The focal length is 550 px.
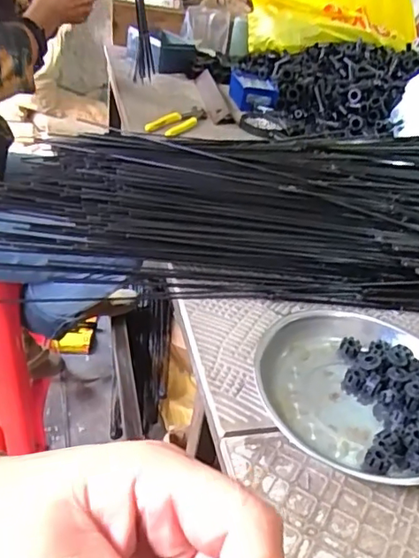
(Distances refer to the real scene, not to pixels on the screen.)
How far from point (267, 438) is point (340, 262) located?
0.833ft

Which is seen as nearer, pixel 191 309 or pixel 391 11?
pixel 191 309

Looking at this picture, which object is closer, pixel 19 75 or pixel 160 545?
pixel 160 545

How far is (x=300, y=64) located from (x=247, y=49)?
0.254 metres

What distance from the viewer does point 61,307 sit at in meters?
1.124

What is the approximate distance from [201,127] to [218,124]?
66 millimetres

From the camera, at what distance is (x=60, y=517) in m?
0.163

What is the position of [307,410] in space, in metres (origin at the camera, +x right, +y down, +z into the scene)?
(0.078, 0.105, 0.429)

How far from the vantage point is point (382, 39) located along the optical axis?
1.289m

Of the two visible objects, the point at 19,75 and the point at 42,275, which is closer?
the point at 19,75

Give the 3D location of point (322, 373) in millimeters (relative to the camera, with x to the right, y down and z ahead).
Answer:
(100, 83, 474)

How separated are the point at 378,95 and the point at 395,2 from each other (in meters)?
0.427

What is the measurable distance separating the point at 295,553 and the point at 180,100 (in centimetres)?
94.3

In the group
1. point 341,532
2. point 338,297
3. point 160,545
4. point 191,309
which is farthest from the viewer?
point 338,297

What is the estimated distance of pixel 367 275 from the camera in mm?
586

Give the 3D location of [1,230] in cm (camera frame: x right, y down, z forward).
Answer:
(-34.0, -7.9, 94.1)

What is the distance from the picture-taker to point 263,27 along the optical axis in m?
1.294

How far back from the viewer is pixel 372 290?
1.910ft

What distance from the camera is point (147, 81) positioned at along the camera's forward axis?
43.87 inches

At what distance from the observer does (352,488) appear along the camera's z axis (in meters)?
0.377

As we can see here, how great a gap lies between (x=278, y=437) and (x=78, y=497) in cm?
26.2

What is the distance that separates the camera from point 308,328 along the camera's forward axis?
0.500 m

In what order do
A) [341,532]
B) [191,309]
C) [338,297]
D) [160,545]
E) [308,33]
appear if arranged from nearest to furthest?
[160,545] → [341,532] → [191,309] → [338,297] → [308,33]
